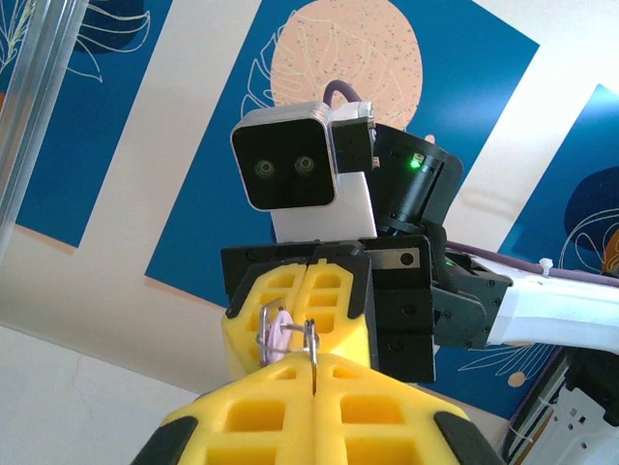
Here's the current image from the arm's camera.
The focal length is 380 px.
For this image, determine the depth of the spot at pixel x=436, y=152. -> 9.2 inches
Compare the spot at pixel x=414, y=347 with the spot at pixel x=475, y=145: which one is closer to the camera? -> the spot at pixel x=414, y=347
Estimate the camera's range to the spot at pixel x=159, y=106. -> 22.5 inches
Depth estimate for the spot at pixel x=77, y=191, please. -> 23.3 inches
Say the depth of the spot at pixel x=417, y=89. -> 23.8 inches
Could you check if the spot at pixel x=351, y=337 is closer to the camera than 9 inches? (Y/N) -> Y
Checking: how far is the spot at pixel x=417, y=89 from the spot at pixel x=77, y=191? -> 22.0 inches
